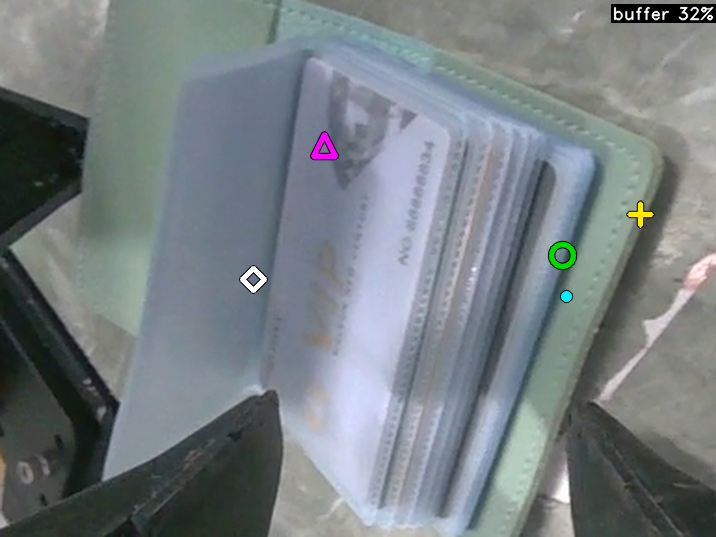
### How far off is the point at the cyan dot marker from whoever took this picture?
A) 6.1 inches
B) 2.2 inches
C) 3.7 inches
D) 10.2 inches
A)

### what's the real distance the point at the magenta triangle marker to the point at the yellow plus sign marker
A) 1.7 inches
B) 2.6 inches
B)

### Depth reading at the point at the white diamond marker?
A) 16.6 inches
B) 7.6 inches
B)

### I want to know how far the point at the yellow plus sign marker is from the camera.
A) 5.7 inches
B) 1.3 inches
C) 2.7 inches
A)

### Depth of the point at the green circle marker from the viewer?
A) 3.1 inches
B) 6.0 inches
B)

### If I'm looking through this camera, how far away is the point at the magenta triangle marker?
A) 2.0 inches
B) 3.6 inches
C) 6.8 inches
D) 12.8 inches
C)

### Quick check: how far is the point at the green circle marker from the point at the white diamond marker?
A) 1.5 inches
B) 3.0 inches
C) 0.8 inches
B)

